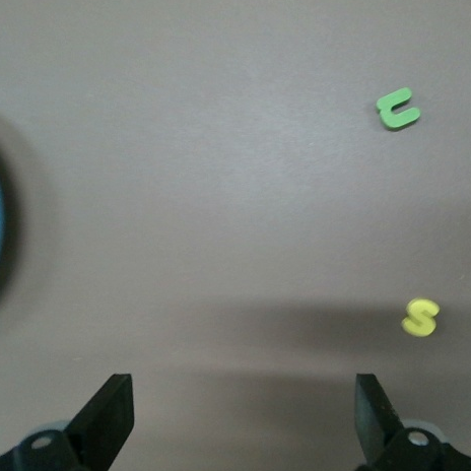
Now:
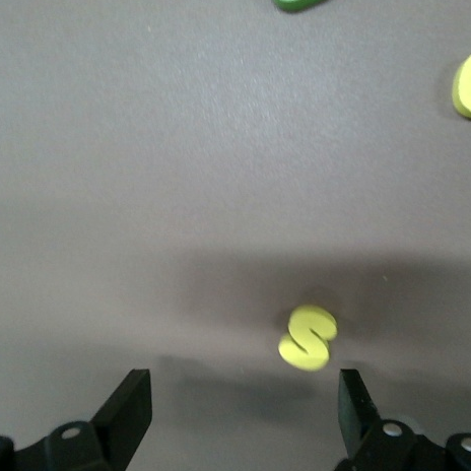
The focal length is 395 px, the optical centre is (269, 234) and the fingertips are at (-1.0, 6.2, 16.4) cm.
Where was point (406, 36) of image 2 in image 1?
[460, 140]
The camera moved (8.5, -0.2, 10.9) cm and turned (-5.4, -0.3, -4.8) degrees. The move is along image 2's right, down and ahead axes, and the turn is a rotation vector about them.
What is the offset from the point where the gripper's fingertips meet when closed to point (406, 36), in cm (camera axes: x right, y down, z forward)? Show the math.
In image 1: (460, 140)
Lens distortion: small
Corrected for the turn = (460, 140) rotated by (5.4, 0.3, 4.8) degrees = (476, 116)
Shift in y = 116 - 36 = 80 px
Pixels from centre = 116 - 234 = -118 px
Depth = (focal length * move down - pixels from centre * move ahead) / shift = (395 * (-0.2) - (-118) * 10.9) / 80 = (-79 - (-1286.2)) / 80 = 1207.2 / 80 = 15.1 cm
Right of the camera = (x - centre x) * depth / focal length = (406 - 269) * 15.1 / 395 = 5.2 cm
Down from the camera = (y - centre y) * depth / focal length = (36 - 234) * 15.1 / 395 = -7.6 cm
From the fingertips = (right, down, depth) - fingertips = (5.2, -7.6, 15.1) - (-1.0, 6.2, 16.4) = (6.2, -13.8, -1.3) cm
Between the fingers? no
